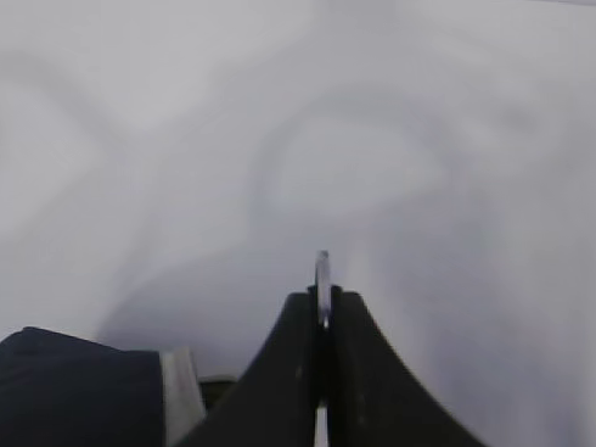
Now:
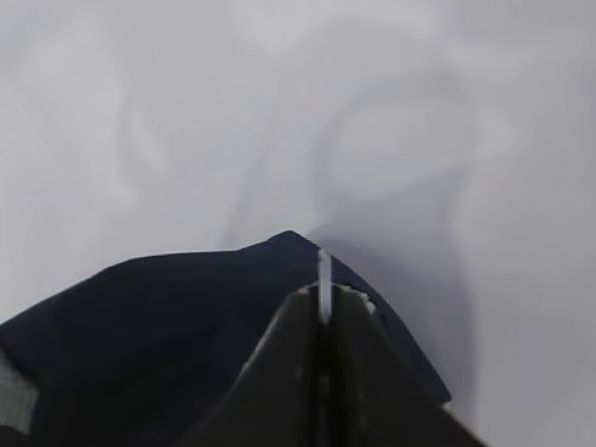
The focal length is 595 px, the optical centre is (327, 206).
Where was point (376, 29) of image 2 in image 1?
[128, 113]
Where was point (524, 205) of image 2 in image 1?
[295, 280]
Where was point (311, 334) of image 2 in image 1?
on the gripper
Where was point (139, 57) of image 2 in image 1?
out of view
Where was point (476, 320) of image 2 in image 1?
hidden
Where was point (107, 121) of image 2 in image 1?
out of view
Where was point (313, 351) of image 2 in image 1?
on the gripper
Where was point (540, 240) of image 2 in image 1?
hidden
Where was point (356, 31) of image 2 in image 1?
[106, 115]
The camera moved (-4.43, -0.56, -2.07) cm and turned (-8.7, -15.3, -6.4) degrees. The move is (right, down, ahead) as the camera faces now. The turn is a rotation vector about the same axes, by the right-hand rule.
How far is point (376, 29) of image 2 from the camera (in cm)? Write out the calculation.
In image 1: (128, 113)
Lens distortion: small
Corrected for the turn = (128, 113) rotated by (8.7, 15.3, 6.4) degrees = (306, 11)
Parallax in x = 306 - 376 = -70 px
Pixels from centre = 306 - 327 = -21 px
Depth = (focal length · move right - pixels from centre · move ahead) / parallax = (595 · (-4.43) - (-21) · (-2.07)) / (-70) = (-2635.85 - 43.47) / (-70) = -2679.32 / (-70) = 38.3 cm
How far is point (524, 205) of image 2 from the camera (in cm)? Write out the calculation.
In image 1: (295, 280)
Lens distortion: small
Corrected for the turn = (295, 280) rotated by (8.7, 15.3, 6.4) degrees = (452, 194)
Parallax in x = 452 - 524 = -72 px
Pixels from centre = 452 - 327 = 125 px
Depth = (focal length · move right - pixels from centre · move ahead) / parallax = (595 · (-4.43) - 125 · (-2.07)) / (-72) = (-2635.85 - (-258.75)) / (-72) = -2377.1 / (-72) = 33.0 cm
